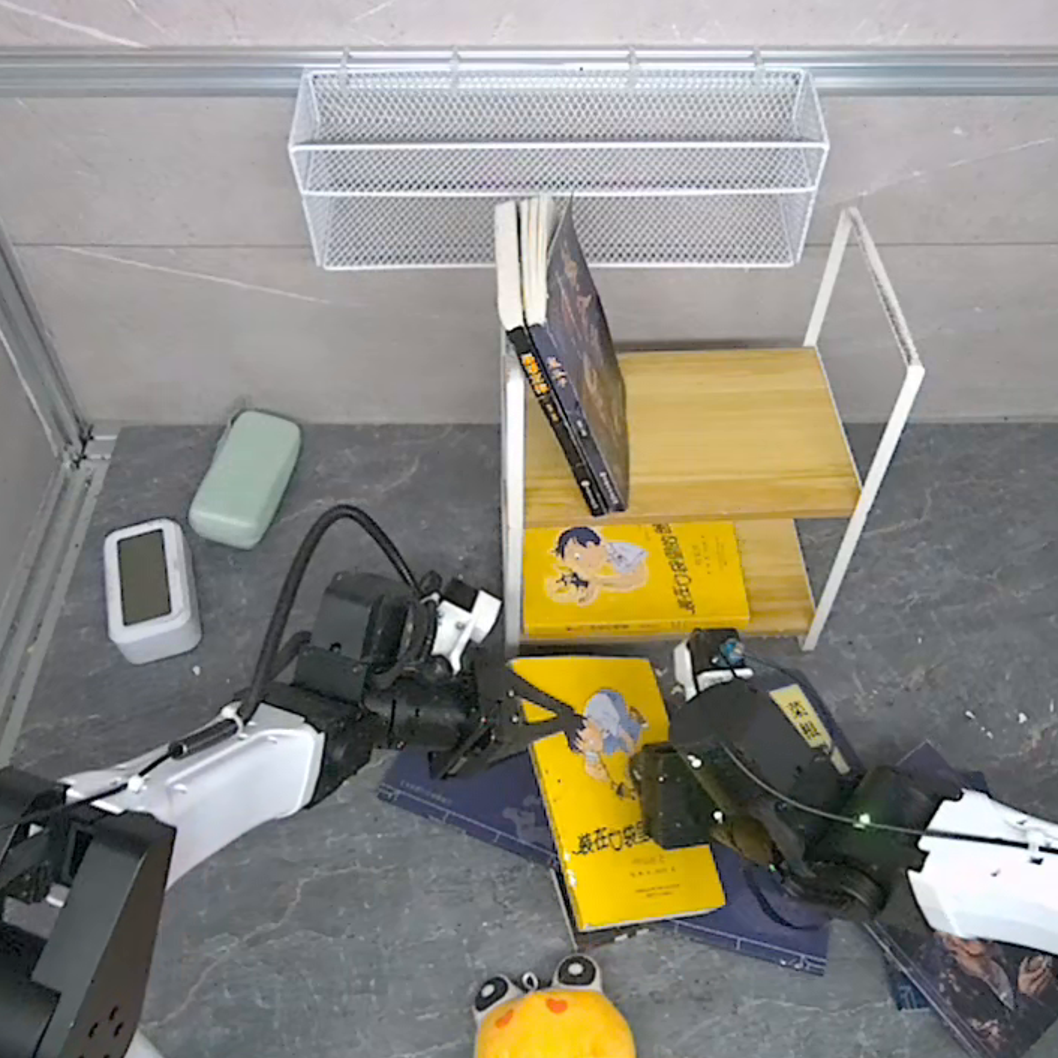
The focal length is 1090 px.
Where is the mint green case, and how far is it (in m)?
(243, 483), 1.154 m
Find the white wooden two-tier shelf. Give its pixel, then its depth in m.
(751, 438), 0.936 m
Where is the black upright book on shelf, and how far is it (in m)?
(547, 274), 0.763 m
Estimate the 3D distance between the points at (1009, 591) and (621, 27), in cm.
65.7
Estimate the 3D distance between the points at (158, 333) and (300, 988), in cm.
68.3
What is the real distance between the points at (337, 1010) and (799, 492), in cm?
54.8
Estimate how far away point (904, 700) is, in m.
1.02
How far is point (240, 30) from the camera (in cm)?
92.3
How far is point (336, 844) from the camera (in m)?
0.93
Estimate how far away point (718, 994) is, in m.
0.84
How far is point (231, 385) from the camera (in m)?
1.23
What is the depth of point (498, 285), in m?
0.76
